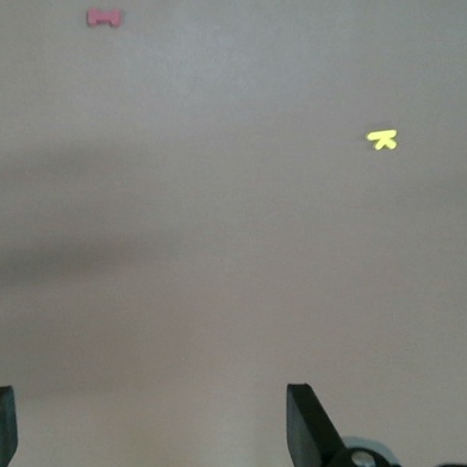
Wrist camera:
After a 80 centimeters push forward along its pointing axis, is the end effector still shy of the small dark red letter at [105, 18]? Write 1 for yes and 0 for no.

0

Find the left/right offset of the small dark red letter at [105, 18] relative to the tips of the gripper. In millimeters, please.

Left: 66 millimeters

